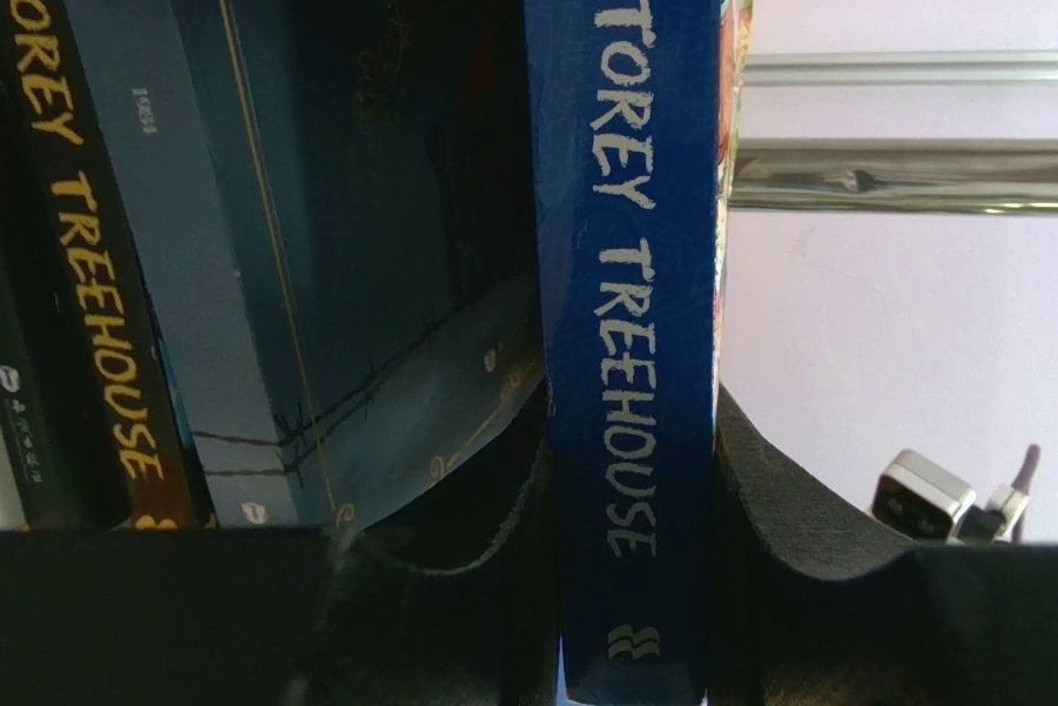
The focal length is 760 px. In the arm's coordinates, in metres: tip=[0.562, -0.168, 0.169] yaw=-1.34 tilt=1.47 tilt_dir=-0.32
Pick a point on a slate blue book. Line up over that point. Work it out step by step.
Slate blue book: pixel (145, 125)
Going straight down, the gripper lands at: (454, 385)
Gap right in the picture ≈ -0.068 m
Gap up in the picture ≈ 0.033 m
Picture right, in the arm's axes = (cos(yaw), sin(yaw)) = (cos(-1.34), sin(-1.34)) = (0.229, -0.973)
Picture up, in the arm's axes = (-sin(yaw), cos(yaw)) = (0.973, 0.229)
Move = gap right · picture right + gap up · picture up = -0.068 · (0.229, -0.973) + 0.033 · (0.973, 0.229) = (0.017, 0.074) m
New position = tip + move = (0.562, -0.168) + (0.017, 0.074) = (0.579, -0.094) m
Length of the move = √(0.017² + 0.074²) = 0.076 m
Already lined up (within 0.02 m)? 0.076 ≥ 0.02, so no
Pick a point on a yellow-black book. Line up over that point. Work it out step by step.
Yellow-black book: pixel (65, 232)
Going straight down, the gripper lands at: (454, 385)
Gap right in the picture ≈ -0.059 m
Gap up in the picture ≈ 0.021 m
Picture right, in the arm's axes = (cos(yaw), sin(yaw)) = (cos(-1.34), sin(-1.34)) = (0.229, -0.973)
Picture up, in the arm's axes = (-sin(yaw), cos(yaw)) = (0.973, 0.229)
Move = gap right · picture right + gap up · picture up = -0.059 · (0.229, -0.973) + 0.021 · (0.973, 0.229) = (0.007, 0.062) m
New position = tip + move = (0.562, -0.168) + (0.007, 0.062) = (0.569, -0.106) m
Length of the move = √(0.007² + 0.062²) = 0.062 m
Already lined up (within 0.02 m)? 0.062 ≥ 0.02, so no
